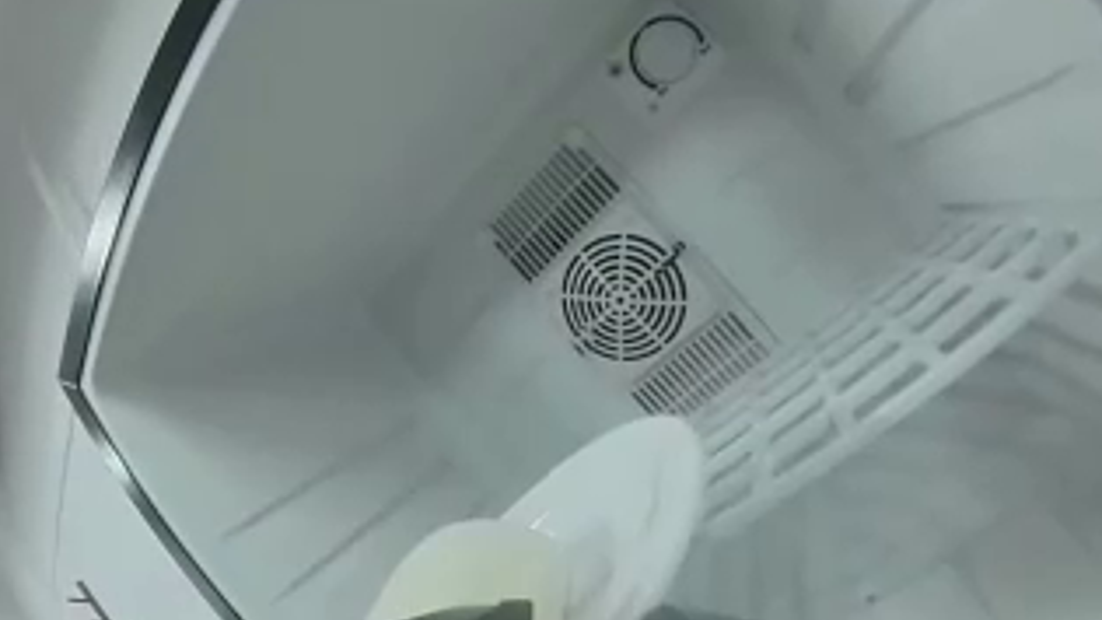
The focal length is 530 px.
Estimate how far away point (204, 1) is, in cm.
13.1
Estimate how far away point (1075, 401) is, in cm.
24.1
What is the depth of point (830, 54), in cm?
22.2
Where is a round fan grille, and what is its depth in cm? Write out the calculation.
Pixel: (631, 288)
Edge pixels: (624, 232), (624, 362)
Size in pixels = 362 − 232 = 130 px
Actual size ≈ 8.2 cm
Depth = focal length × actual size ÷ size in pixels = 530 × 8.2 ÷ 130 = 33.4 cm
